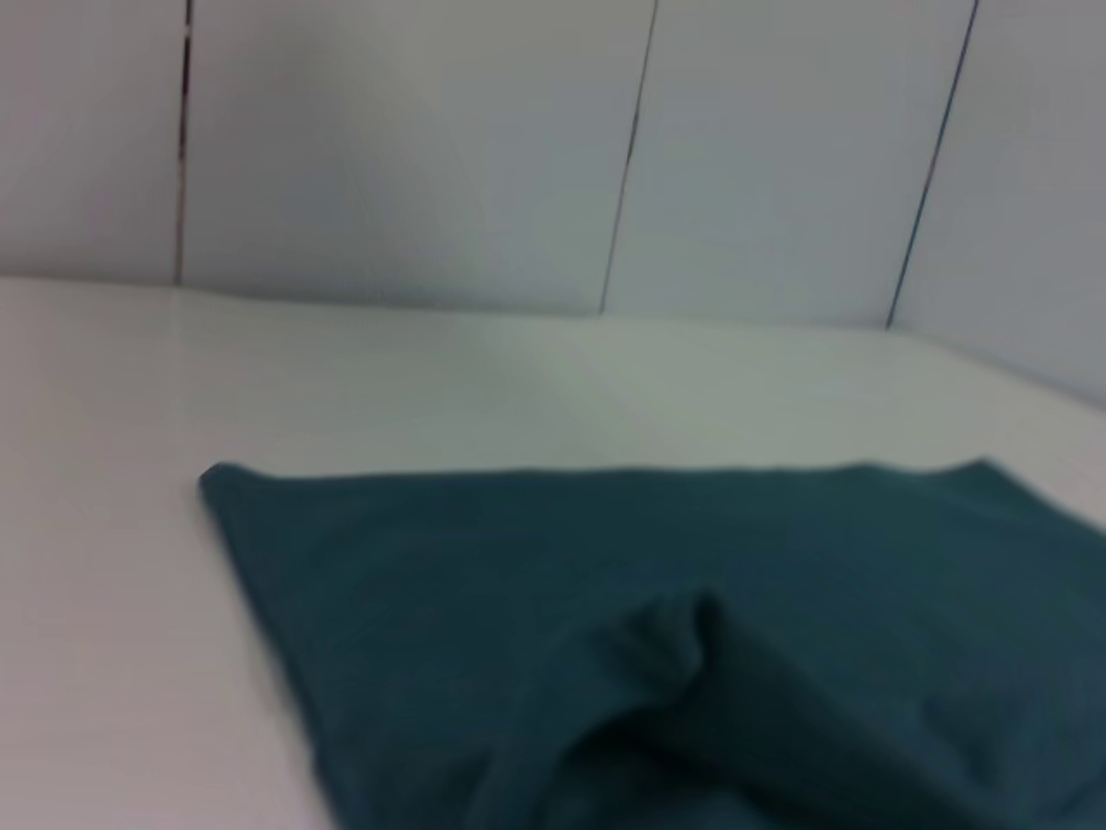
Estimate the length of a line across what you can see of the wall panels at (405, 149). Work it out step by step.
Actual size ≈ 38.2 cm
Endpoints: (189, 142), (623, 157)
Apparent size = √((623 - 189)² + (157 - 142)²) = 434 px
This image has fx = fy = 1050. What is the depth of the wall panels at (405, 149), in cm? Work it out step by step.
Distance = focal length × actual size / apparent size = 1050 × 38.2 / 434 = 92.4 cm
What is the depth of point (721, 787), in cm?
34.5
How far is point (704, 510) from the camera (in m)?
0.590
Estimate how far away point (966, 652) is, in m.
0.476
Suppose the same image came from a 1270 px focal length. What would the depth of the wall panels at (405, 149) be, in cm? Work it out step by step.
Distance = focal length × actual size / apparent size = 1270 × 38.2 / 434 = 111.8 cm
